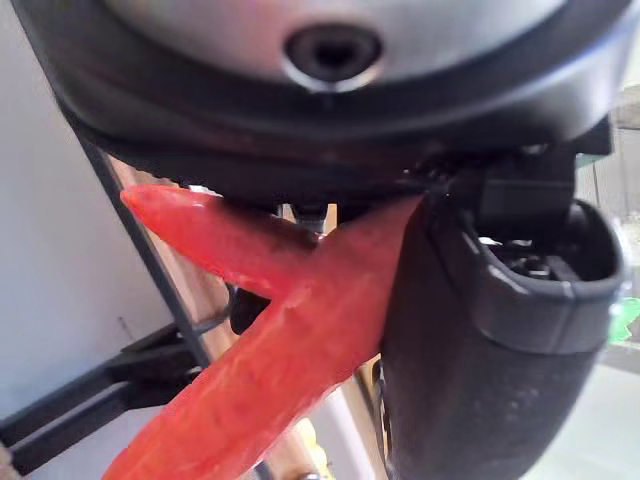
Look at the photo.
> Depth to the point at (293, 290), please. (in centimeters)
7.8 centimetres
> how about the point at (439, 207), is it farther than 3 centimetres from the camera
yes
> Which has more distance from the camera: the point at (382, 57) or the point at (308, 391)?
the point at (308, 391)
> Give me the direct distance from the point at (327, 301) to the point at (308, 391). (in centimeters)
2.4 centimetres
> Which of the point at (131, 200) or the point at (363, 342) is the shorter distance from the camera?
the point at (363, 342)
